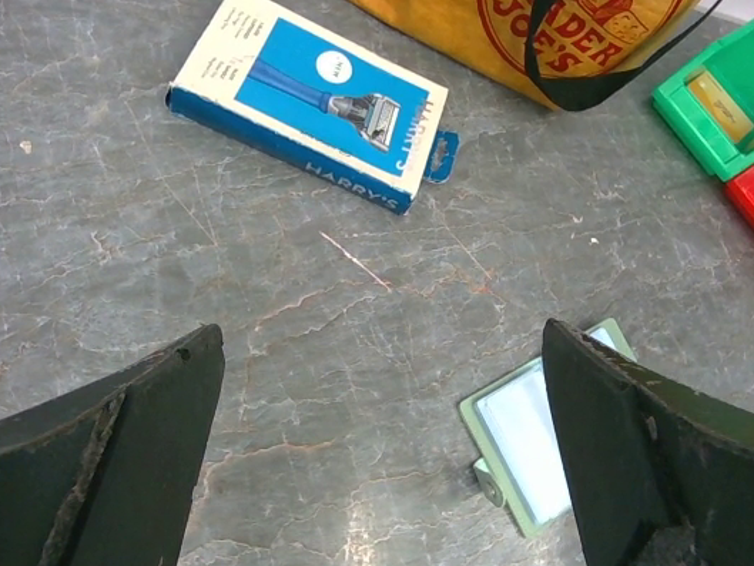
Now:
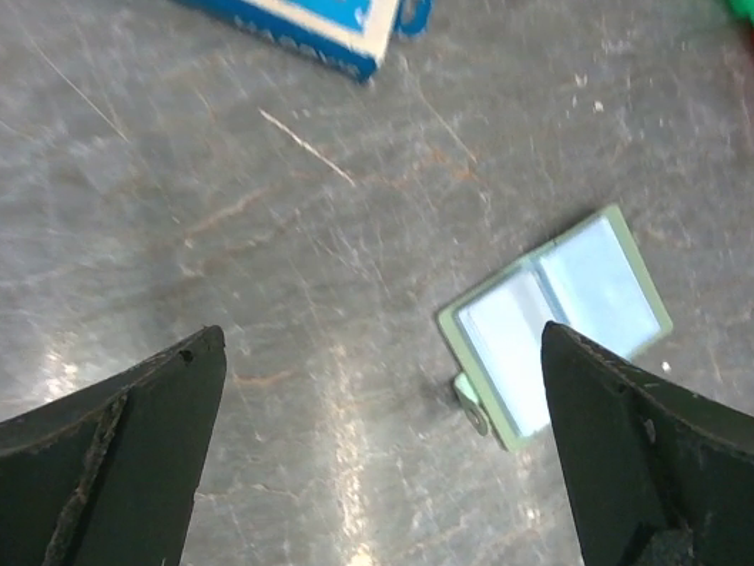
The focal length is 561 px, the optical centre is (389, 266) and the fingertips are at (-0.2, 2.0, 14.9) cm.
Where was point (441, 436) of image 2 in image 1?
[462, 516]
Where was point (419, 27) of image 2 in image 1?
[445, 175]
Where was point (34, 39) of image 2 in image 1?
[162, 174]
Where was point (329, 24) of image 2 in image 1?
[376, 171]
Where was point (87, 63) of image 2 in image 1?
[197, 192]
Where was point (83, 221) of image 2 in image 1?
[179, 305]
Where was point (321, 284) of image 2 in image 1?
[361, 370]
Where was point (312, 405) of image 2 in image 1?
[348, 474]
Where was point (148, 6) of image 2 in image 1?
[245, 155]
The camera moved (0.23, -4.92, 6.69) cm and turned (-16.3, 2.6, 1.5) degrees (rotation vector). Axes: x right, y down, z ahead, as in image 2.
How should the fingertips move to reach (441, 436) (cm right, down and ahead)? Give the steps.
In image 1: (462, 516)
Lens distortion: small
With the camera's turn undone = (462, 516) rotated by (16.3, -2.6, -1.5) degrees = (435, 340)
Shift in y = 340 - 436 = -96 px
Pixels from centre = 340 - 266 = 74 px
Depth = (focal length * move down - pixels from centre * move ahead) / shift = (561 * (-4.92) - 74 * 6.69) / (-96) = (-2760.12 - 495.06) / (-96) = -3255.18 / (-96) = 33.9 cm
Right of the camera = (x - centre x) * depth / focal length = (441 - 389) * 33.9 / 561 = 3.1 cm
Down from the camera = (y - centre y) * depth / focal length = (436 - 266) * 33.9 / 561 = 10.3 cm
Offset = (right, down, depth) - fingertips = (3.1, 10.3, 33.9) - (-0.2, 2.0, 14.9) = (3.3, 8.3, 19.0) cm
Between the fingers? no
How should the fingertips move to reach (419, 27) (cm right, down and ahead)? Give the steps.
In image 1: (445, 175)
Lens distortion: small
With the camera's turn undone = (445, 175) rotated by (16.3, -2.6, -1.5) degrees = (418, -2)
Shift in y = -2 - 27 = -29 px
Pixels from centre = -2 - 266 = -268 px
Depth = (focal length * move down - pixels from centre * move ahead) / shift = (561 * (-4.92) - (-268) * 6.69) / (-29) = (-2760.12 - (-1792.92)) / (-29) = -967.2 / (-29) = 33.4 cm
Right of the camera = (x - centre x) * depth / focal length = (419 - 389) * 33.4 / 561 = 1.8 cm
Down from the camera = (y - centre y) * depth / focal length = (27 - 266) * 33.4 / 561 = -14.2 cm
Offset = (right, down, depth) - fingertips = (1.8, -14.2, 33.4) - (-0.2, 2.0, 14.9) = (2.0, -16.2, 18.5) cm
Between the fingers? no
